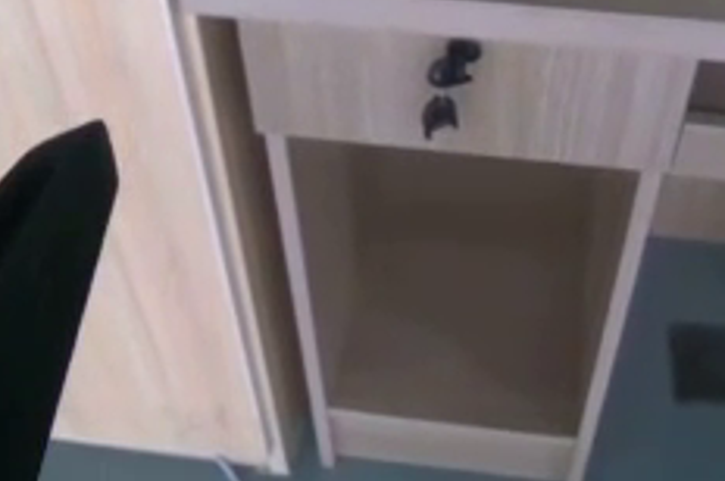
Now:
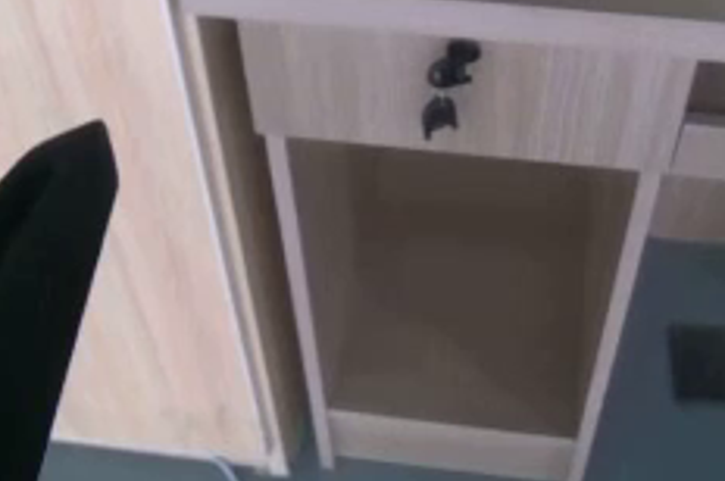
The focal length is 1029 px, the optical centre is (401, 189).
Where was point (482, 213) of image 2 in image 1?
[483, 213]
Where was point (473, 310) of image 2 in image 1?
[473, 310]
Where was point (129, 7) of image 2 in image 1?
[129, 7]
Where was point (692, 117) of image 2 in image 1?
[693, 117]
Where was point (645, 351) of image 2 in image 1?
[645, 350]
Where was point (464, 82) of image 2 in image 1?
[464, 82]
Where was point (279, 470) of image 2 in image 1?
[280, 469]
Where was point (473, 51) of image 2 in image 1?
[474, 51]
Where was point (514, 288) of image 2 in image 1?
[514, 288]
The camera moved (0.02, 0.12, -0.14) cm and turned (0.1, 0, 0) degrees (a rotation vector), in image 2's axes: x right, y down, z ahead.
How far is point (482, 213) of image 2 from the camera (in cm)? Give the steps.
Same point in image 1: (483, 213)
Lens distortion: small
Corrected for the turn = (483, 213) rotated by (-0.1, 0, 0) degrees = (483, 215)
Shift in y = 215 - 213 = 2 px, too small to triangulate
Depth ~ 119.7 cm
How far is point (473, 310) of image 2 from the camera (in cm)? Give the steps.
Same point in image 1: (473, 310)
Lens distortion: small
Corrected for the turn = (473, 310) rotated by (-0.1, 0, 0) degrees = (473, 312)
Shift in y = 312 - 310 = 2 px, too small to triangulate
Depth ~ 112.2 cm
